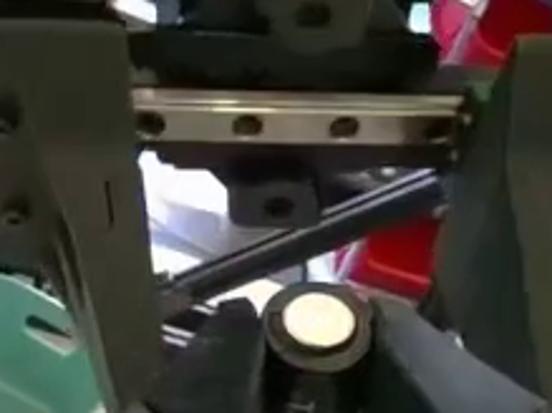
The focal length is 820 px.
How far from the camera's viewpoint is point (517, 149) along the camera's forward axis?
14.7 centimetres

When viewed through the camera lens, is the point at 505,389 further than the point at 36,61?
No

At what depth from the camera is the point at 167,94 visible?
0.158m

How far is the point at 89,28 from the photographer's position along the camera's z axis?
0.135 metres

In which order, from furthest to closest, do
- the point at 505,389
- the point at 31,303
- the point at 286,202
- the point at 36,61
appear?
1. the point at 31,303
2. the point at 286,202
3. the point at 36,61
4. the point at 505,389

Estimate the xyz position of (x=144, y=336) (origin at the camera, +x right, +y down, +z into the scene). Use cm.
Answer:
(-2.0, 1.9, 12.1)

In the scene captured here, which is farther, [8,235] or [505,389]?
[8,235]

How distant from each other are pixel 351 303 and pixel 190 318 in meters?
0.475

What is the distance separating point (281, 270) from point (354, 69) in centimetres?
40.0

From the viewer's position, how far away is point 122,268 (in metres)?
0.125

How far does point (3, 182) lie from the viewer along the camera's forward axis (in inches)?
5.87

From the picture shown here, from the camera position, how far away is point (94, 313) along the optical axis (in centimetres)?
12.0

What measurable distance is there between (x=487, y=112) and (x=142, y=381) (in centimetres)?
8.3

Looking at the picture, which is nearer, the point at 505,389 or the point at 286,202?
the point at 505,389

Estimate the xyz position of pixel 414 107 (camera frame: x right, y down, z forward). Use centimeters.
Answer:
(2.7, -2.0, 16.6)

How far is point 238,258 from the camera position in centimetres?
55.0

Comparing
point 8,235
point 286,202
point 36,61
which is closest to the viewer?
point 36,61

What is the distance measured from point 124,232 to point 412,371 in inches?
2.41

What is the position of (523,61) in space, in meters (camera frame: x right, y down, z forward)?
(0.043, -0.026, 0.147)

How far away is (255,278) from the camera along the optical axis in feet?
1.817

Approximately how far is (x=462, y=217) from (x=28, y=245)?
0.283 ft

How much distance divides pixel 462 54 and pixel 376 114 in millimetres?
2122

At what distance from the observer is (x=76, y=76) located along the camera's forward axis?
0.444ft
